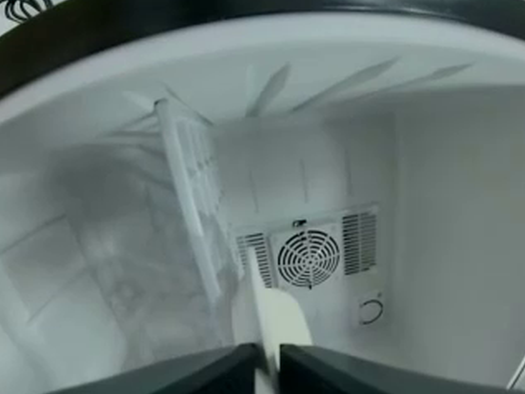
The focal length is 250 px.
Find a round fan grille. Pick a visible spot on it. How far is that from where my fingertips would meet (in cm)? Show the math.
Where the fingertips would meet: pixel (286, 335), depth: about 11.0 cm
Round fan grille: pixel (310, 257), depth: about 30.1 cm
Forward = object depth - fingertip depth = 30.1 - 11.0 = 19.1 cm
Right of the fingertips: about 4.3 cm
Down from the fingertips: about -0.9 cm
Distance = sqrt(forward^2 + right^2 + down^2) = sqrt(19.1^2 + 4.3^2 + (-0.9)^2) = 19.6 cm
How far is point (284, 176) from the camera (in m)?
0.28
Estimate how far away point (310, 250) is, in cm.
29.9
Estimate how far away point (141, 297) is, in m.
0.30
